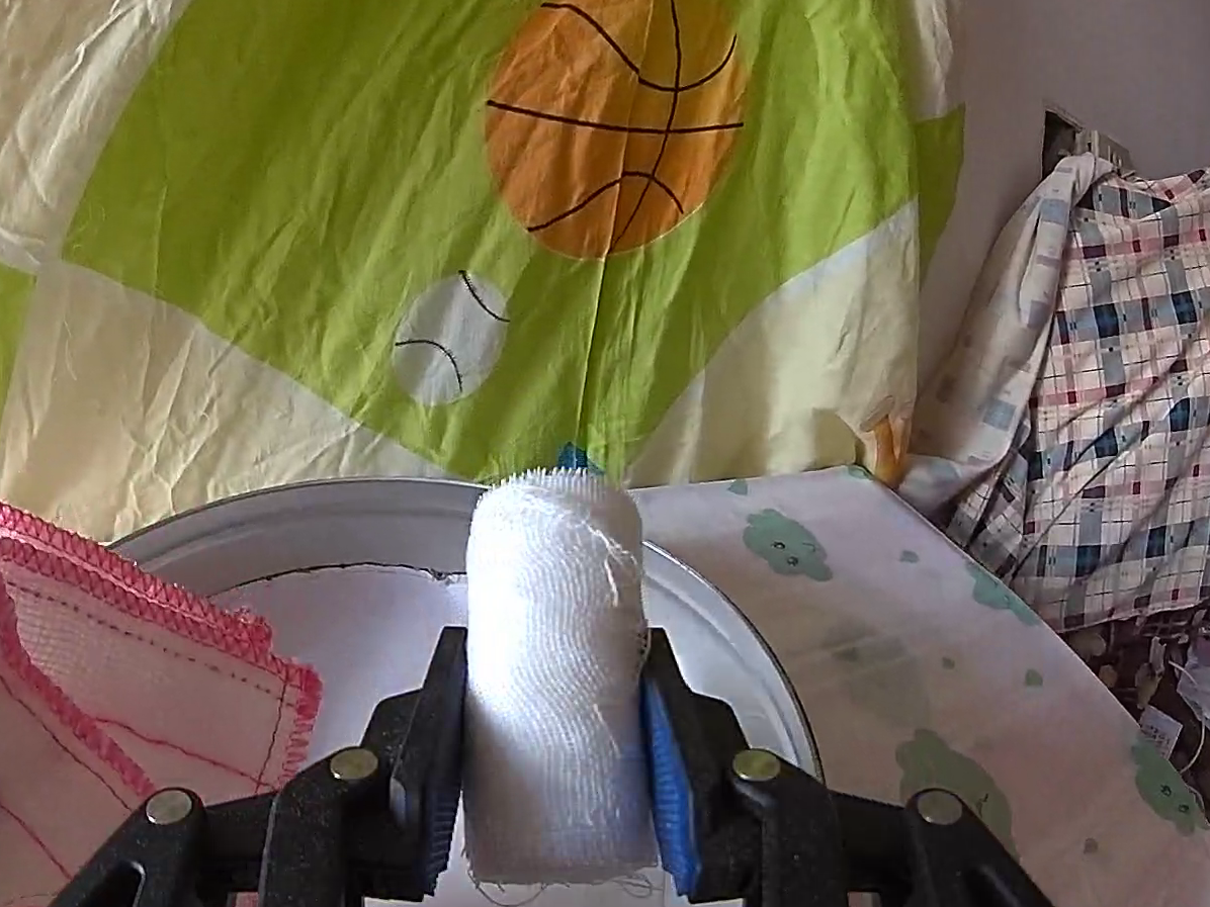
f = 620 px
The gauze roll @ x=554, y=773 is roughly 3 centimetres across.
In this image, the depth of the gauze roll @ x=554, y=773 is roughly 9 centimetres.
